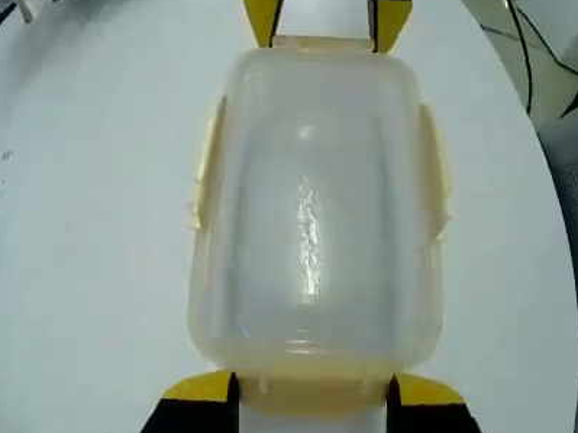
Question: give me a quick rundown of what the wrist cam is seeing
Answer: A translucent plastic container with yellowish side flaps sits on a white surface with a curved edge. Black and yellow gripper parts show at the top and bottom of the frame. There are some dark cables off the surface at the upper right.

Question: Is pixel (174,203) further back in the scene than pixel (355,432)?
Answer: yes

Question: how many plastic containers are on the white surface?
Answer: There is one plastic container on it.

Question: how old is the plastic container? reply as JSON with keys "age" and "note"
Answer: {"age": null, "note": "can't tell the container's age from a photo"}

